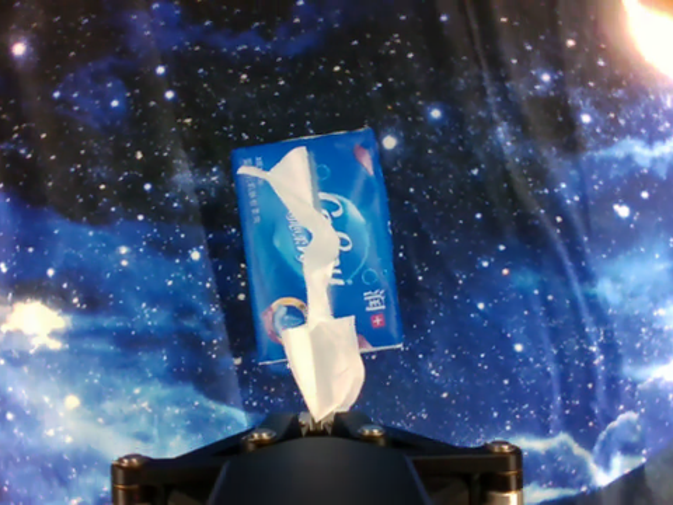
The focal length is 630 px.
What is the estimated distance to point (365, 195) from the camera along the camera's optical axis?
39.0 centimetres

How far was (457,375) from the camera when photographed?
0.44 m

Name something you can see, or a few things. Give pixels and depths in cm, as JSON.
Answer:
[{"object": "small blue rectangular tissue pack", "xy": [356, 230], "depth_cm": 38.9}]

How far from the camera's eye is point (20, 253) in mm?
452

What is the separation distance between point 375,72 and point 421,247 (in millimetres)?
127

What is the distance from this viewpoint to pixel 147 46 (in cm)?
45.2

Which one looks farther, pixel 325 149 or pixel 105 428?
pixel 105 428

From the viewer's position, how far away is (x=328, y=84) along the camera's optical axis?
0.45 m

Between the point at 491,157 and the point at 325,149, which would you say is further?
the point at 491,157

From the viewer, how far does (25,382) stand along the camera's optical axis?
1.474 ft

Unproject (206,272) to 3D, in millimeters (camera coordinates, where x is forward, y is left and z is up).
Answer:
(447, 92, -14)

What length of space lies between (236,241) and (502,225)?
186 mm

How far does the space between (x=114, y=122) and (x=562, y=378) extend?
14.20 inches

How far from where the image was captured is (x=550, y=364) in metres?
0.44

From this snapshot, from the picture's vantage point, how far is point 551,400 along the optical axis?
436 mm

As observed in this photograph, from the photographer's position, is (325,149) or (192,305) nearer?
(325,149)

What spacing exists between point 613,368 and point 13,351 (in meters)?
0.42

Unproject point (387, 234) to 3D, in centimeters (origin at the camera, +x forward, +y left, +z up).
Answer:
(39.4, -3.2, 1.1)
